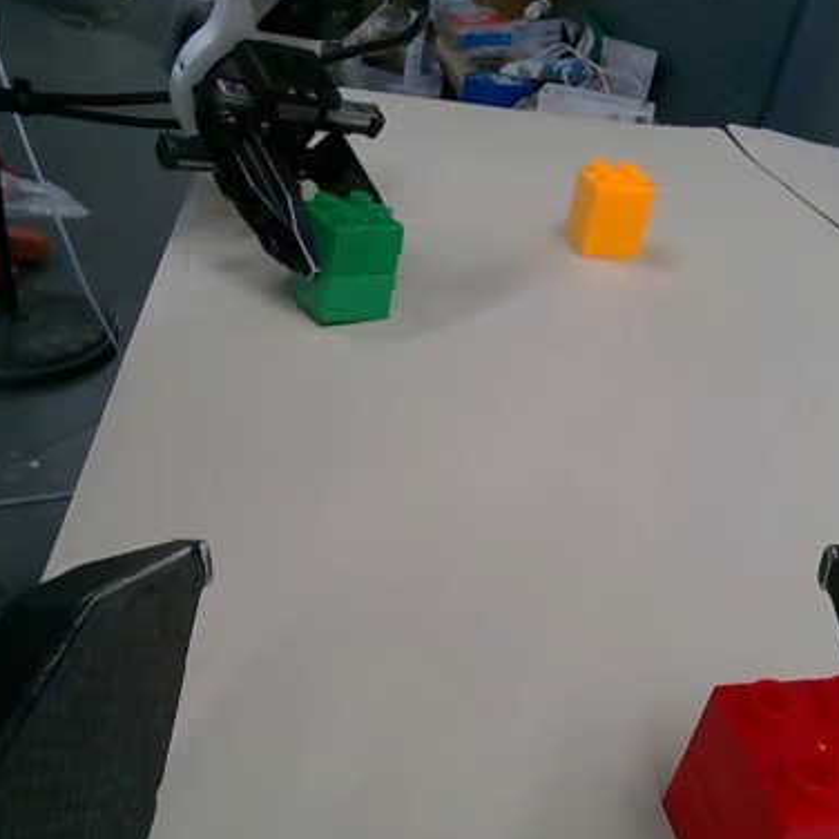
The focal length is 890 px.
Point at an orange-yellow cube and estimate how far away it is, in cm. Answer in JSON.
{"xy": [612, 208], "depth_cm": 43.2}
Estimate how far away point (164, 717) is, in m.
0.087
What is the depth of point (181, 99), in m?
0.362
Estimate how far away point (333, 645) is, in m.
0.216
